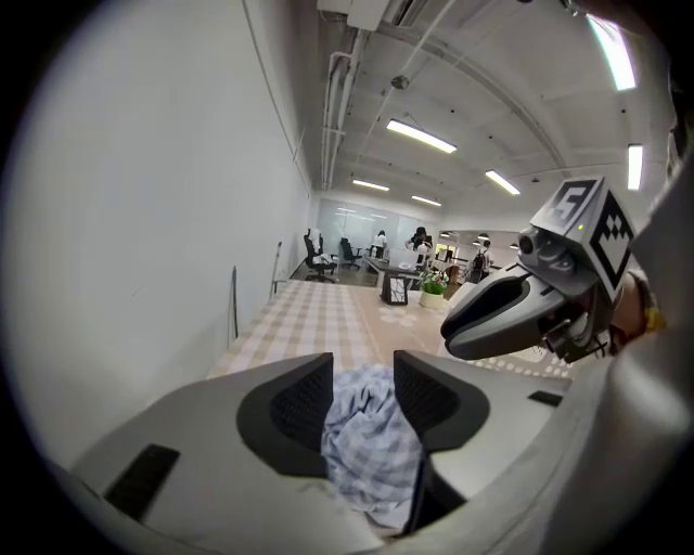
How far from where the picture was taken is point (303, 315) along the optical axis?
1.991 feet

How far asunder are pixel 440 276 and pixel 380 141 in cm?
424.9

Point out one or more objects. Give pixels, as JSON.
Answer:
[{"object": "garment", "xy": [369, 433]}]

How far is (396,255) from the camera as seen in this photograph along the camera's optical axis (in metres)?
2.338

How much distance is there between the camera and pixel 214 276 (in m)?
0.835

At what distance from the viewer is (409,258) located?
2270 mm

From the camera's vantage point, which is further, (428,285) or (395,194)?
(395,194)

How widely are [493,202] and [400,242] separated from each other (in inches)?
135.13

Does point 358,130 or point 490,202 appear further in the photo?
point 490,202

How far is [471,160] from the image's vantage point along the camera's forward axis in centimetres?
310.9

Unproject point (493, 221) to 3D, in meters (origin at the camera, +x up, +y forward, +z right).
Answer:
(1.644, 4.117, 4.365)

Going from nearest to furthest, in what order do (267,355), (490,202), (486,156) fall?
(267,355), (486,156), (490,202)

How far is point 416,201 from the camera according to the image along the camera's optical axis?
5.463m

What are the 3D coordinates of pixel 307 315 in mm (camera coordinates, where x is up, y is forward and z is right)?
(-166, 611, -187)

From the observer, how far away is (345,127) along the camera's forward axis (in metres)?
3.071

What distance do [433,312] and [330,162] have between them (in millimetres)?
3947

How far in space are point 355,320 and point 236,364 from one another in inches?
17.08

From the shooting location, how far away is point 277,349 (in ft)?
1.310
